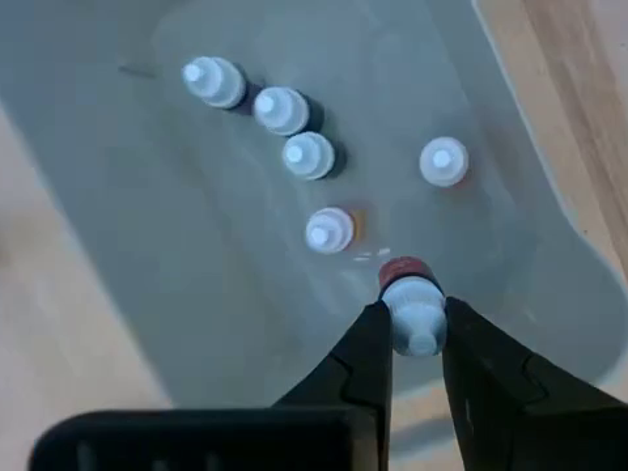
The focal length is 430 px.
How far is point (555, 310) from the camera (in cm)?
19.3
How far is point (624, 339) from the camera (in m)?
0.193
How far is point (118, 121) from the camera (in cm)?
20.4
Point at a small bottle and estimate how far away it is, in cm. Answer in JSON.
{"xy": [442, 161], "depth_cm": 15.5}
